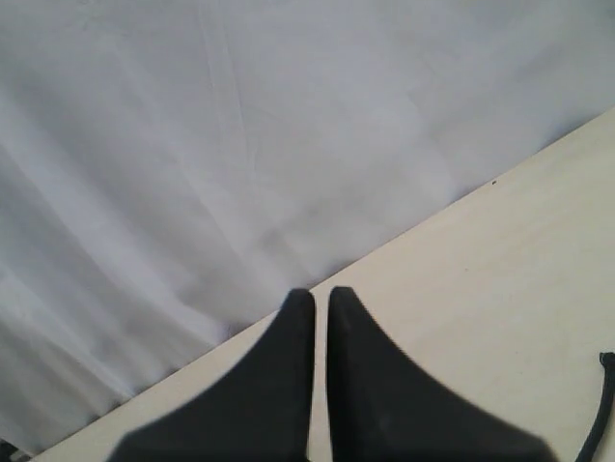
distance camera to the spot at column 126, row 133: 64 cm
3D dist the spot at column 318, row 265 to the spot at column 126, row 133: 34 cm
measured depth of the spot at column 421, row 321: 55 cm
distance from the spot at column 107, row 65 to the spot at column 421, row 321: 49 cm
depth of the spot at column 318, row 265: 77 cm
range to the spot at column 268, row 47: 60 cm
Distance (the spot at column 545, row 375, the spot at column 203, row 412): 41 cm
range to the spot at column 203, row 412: 6 cm
